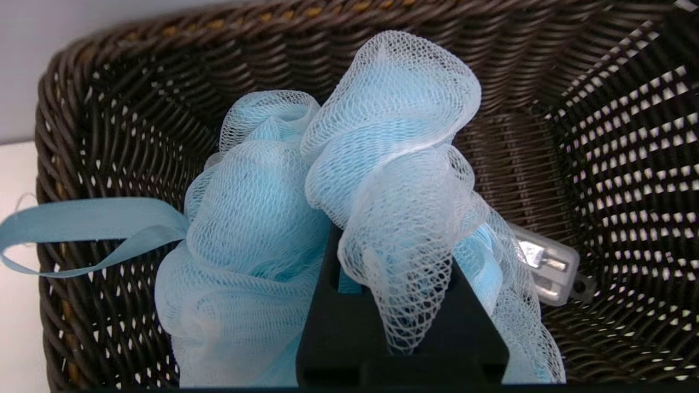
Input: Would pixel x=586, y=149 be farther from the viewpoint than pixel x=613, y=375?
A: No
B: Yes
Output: B
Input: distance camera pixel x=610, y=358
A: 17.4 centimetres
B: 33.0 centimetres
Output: A
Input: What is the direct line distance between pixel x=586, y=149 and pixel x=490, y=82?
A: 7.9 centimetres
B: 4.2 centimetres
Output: A
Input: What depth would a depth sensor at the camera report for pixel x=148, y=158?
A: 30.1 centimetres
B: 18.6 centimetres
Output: B
